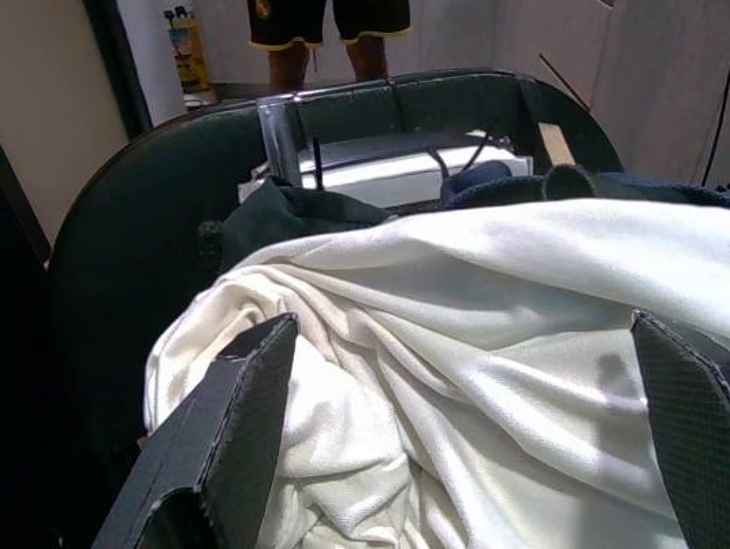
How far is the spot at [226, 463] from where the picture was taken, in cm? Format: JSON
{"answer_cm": 7.6}
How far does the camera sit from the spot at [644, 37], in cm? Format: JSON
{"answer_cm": 93.8}
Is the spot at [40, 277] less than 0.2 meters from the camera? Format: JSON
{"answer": false}
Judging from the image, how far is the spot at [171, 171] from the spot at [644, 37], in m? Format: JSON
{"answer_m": 0.932}
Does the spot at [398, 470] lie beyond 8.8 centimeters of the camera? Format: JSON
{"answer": true}
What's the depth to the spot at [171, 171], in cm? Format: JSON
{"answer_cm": 32.6}
